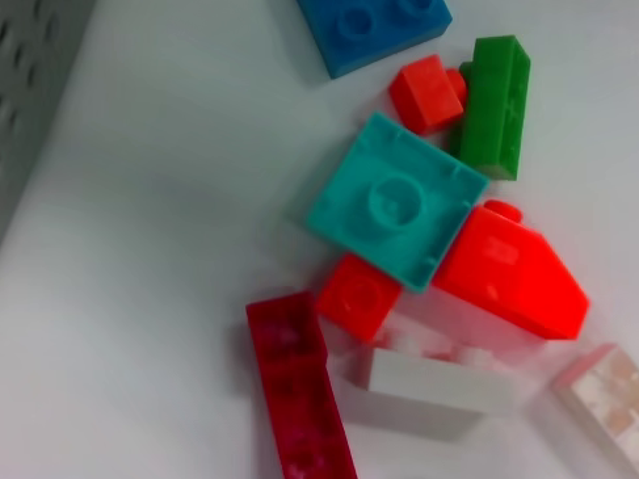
Q: To push the tiny red cube at pixel (427,92) out of the shot without it ever being centred, should the camera turn right or left?
A: Left.
Q: Which way does the green block at pixel (496,82) travel if it's shoved inward, toward the photo's middle, left or right?
A: Left.
